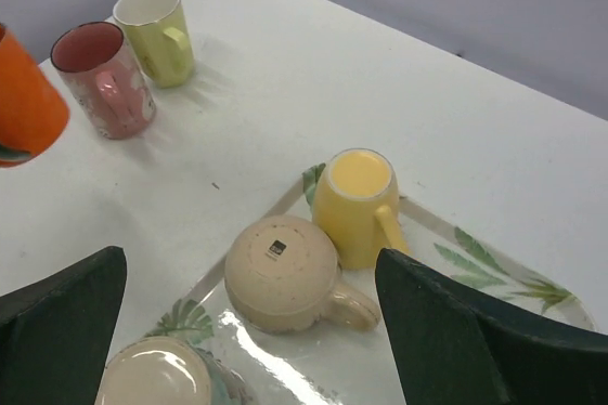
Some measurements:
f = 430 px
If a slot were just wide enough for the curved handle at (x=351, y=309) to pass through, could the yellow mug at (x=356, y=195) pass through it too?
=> No.
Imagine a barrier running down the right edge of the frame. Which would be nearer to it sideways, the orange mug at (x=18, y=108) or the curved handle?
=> The curved handle.
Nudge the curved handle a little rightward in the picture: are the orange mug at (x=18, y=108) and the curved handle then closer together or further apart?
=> Further apart.
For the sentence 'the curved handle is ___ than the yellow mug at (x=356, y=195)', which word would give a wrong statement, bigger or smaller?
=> Bigger.
